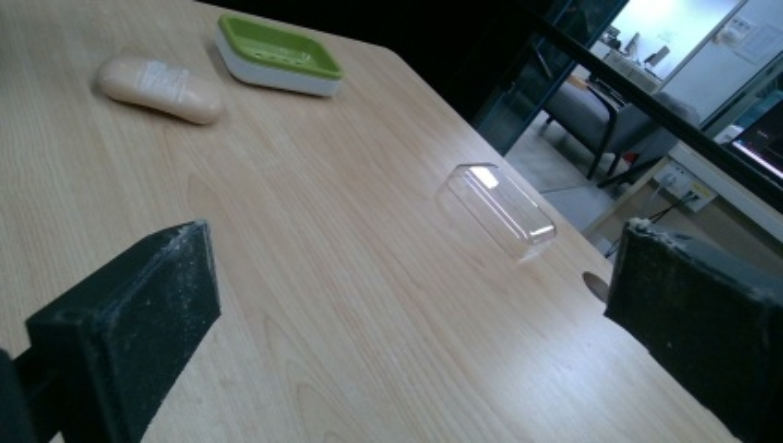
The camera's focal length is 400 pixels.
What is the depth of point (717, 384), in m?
0.07
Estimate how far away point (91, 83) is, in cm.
31.5
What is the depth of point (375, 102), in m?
0.55
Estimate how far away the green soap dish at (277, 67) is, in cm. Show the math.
Actual size ≈ 13.4 cm
Edges: (216, 41), (340, 77)
Size in the image = √((340 − 216)² + (77 − 41)²) = 129 px
Distance = focal length × actual size / size in the image = 400 × 13.4 / 129 = 41.6 cm
